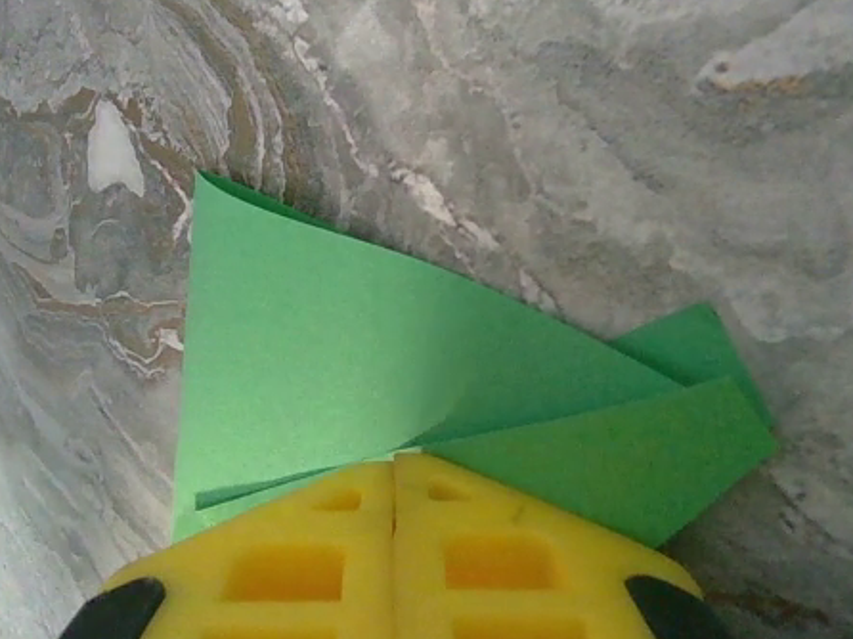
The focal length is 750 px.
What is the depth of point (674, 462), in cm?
6.7
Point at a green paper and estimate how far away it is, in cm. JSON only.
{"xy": [641, 465], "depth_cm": 6.9}
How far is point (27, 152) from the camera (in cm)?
16.7
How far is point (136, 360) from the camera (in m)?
0.14
